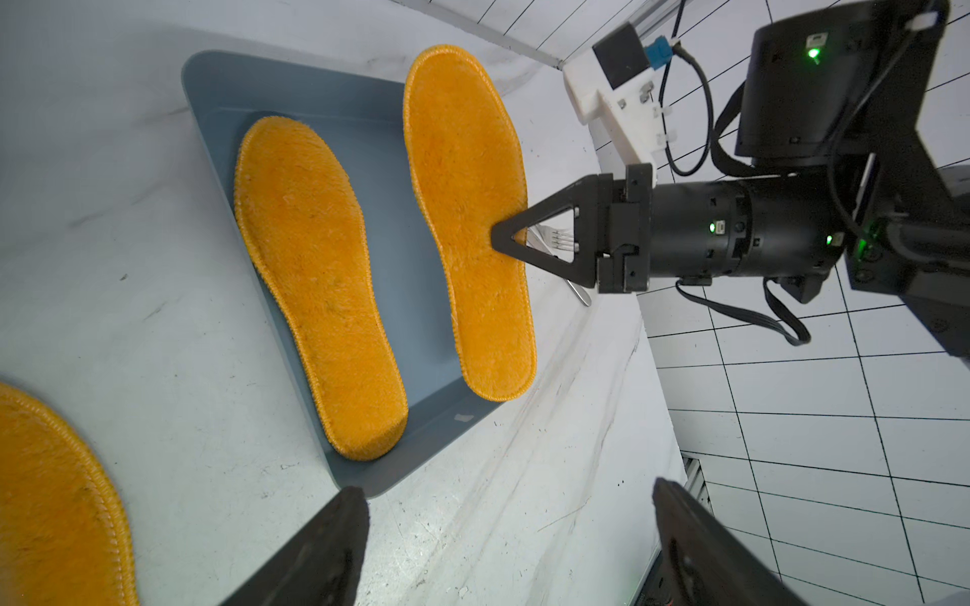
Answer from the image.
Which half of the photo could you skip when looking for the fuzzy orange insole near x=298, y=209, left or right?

right

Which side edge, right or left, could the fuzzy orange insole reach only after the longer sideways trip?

right

